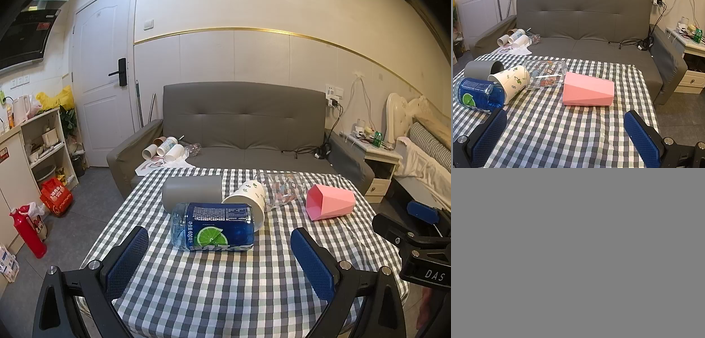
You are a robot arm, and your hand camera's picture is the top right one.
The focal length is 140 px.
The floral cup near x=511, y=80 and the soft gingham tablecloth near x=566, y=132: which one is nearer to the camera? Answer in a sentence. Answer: It looks like the soft gingham tablecloth is nearer.
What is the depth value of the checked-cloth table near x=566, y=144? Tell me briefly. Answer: Approximately 21.2 cm.
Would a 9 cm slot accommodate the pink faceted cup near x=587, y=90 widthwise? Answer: Yes
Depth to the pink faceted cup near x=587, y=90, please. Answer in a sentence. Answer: The camera is 25.2 cm from the pink faceted cup near x=587, y=90.
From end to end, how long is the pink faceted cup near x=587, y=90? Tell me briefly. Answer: Best guess, 9.6 cm.
